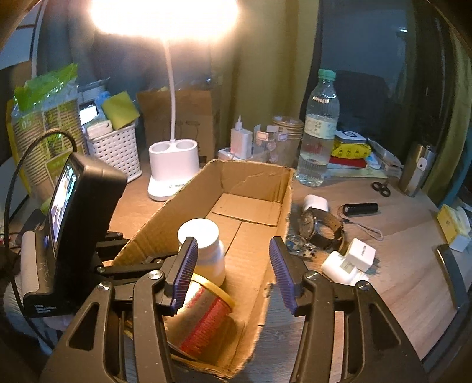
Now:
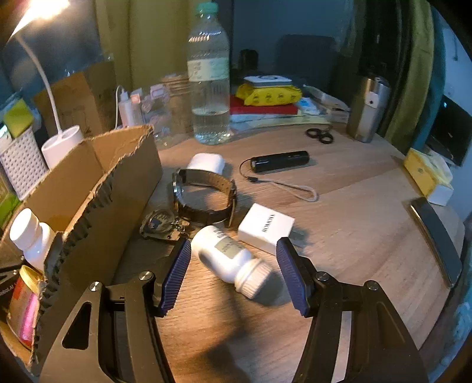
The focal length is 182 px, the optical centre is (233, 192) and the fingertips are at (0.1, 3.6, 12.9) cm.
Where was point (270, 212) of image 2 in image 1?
[363, 244]
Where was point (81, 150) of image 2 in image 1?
[211, 168]
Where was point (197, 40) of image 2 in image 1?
[319, 102]
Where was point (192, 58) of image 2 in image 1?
[314, 116]
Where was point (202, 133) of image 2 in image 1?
[301, 175]
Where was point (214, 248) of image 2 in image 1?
[339, 266]
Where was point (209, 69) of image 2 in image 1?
[326, 129]
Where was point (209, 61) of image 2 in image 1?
[327, 124]
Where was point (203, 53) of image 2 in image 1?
[323, 115]
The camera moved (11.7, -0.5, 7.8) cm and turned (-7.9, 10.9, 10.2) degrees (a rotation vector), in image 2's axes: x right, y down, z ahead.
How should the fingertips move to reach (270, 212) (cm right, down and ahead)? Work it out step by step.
In image 1: (363, 244)
Lens distortion: too large to triangulate
Depth by eye ≈ 16.1 cm
Right of the camera = (x - centre x) · depth / focal length = (270 - 233) · 16.1 / 182 = 3.3 cm
Down from the camera = (y - centre y) · depth / focal length = (212 - 192) · 16.1 / 182 = 1.8 cm
From the fingertips = (right, down, depth) - fingertips = (3.3, 1.8, 16.1) - (0.1, 3.6, 12.9) = (3.2, -1.8, 3.2) cm
Would the fingertips close on that exact spot? no
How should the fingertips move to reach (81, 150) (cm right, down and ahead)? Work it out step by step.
In image 1: (211, 168)
Lens distortion: too large to triangulate
Depth by eye ≈ 18.0 cm
Right of the camera ≈ -20.9 cm
Down from the camera ≈ -5.8 cm
From the fingertips = (right, down, depth) - fingertips = (-20.9, -5.8, 18.0) - (0.1, 3.6, 12.9) = (-21.0, -9.4, 5.1) cm
Would the fingertips close on that exact spot? no
